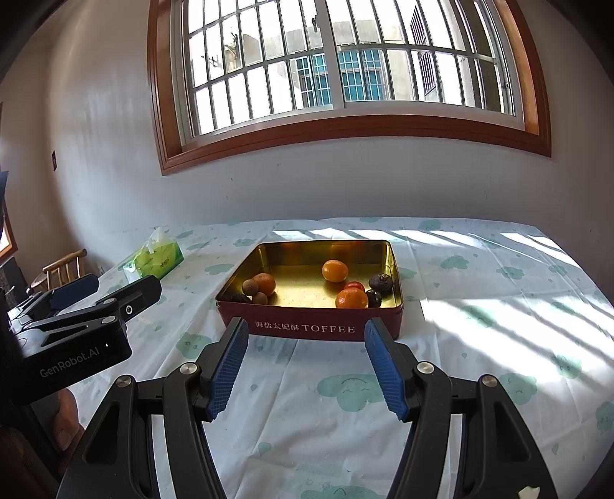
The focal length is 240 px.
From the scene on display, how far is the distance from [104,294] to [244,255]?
15.41 inches

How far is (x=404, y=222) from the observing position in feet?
1.822

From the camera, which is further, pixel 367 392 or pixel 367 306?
pixel 367 306

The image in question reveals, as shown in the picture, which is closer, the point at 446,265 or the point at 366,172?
the point at 446,265

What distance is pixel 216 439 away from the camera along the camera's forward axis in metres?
0.164

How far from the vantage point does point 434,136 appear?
0.541 meters

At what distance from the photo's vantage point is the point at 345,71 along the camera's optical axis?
2.134 feet

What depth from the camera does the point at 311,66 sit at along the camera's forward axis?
0.701 meters

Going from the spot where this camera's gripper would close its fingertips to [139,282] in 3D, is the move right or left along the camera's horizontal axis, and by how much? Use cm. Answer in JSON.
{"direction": "left", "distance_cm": 10.5}

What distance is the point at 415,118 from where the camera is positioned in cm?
53.3

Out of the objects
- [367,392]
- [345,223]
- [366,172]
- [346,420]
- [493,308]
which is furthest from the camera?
[366,172]

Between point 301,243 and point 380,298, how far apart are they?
0.577ft

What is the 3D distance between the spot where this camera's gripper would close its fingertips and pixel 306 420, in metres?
0.124

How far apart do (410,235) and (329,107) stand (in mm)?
529

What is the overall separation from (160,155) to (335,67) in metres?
0.789

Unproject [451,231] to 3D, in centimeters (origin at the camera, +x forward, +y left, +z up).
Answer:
(48.3, -34.8, 6.9)

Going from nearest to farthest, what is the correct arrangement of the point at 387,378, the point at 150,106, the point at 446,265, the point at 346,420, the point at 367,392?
the point at 387,378, the point at 346,420, the point at 367,392, the point at 446,265, the point at 150,106

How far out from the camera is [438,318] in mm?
267

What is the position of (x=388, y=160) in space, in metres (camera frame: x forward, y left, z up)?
(0.627, -0.249, 0.297)

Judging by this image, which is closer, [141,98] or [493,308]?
[493,308]

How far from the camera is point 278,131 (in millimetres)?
667

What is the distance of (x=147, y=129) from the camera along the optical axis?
775 mm

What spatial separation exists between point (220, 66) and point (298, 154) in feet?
2.238

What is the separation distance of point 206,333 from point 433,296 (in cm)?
33.1

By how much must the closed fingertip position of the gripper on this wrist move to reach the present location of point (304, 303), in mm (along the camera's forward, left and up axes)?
(211, 3, -26)

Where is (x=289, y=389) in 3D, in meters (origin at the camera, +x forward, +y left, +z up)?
(0.216, 0.016, -0.133)

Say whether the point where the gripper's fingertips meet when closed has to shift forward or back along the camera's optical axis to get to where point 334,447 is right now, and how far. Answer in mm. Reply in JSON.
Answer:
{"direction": "forward", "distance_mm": 25}
